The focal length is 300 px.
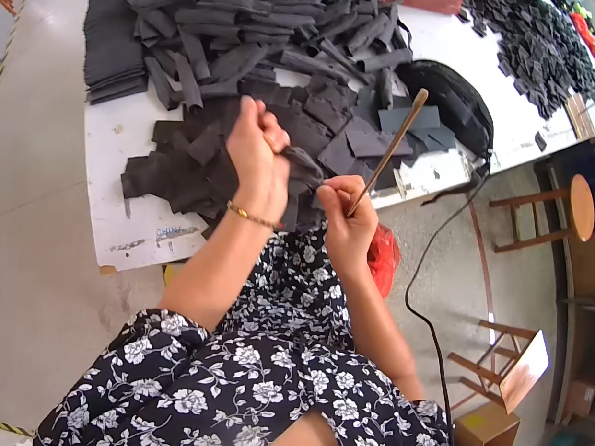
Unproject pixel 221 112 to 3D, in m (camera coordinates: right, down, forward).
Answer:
(-0.139, -0.209, 0.517)

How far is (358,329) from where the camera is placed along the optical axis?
15.74 inches

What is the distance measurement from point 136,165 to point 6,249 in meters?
1.58

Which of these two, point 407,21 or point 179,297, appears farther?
point 407,21

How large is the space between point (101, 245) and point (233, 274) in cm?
34.7

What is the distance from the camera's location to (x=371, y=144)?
536 millimetres

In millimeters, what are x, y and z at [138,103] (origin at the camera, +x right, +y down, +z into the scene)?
(-335, -259, 531)

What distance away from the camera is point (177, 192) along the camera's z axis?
1.650ft

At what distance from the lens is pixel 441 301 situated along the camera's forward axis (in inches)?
55.09

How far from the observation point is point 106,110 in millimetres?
526

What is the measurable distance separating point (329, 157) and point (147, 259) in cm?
37.8

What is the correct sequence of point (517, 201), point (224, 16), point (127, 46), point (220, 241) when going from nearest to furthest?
point (220, 241) < point (224, 16) < point (127, 46) < point (517, 201)

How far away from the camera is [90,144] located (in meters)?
0.52

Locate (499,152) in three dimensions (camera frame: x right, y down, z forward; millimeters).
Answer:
(537, -168, 624)

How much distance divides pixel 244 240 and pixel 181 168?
0.795 feet

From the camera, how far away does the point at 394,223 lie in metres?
1.40

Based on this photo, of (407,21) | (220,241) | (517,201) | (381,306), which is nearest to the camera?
(220,241)

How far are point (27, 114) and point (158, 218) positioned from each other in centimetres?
165.1

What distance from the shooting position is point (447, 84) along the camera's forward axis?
55.5 cm

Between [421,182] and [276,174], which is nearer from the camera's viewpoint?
[276,174]

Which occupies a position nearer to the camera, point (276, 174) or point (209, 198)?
point (276, 174)

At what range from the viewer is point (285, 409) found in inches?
8.86

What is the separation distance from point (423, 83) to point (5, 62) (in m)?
2.90
